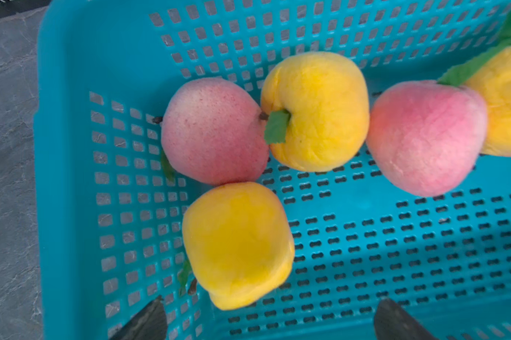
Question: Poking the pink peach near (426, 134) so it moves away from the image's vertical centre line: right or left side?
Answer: Left.

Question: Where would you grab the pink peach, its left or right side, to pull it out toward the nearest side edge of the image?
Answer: Right.

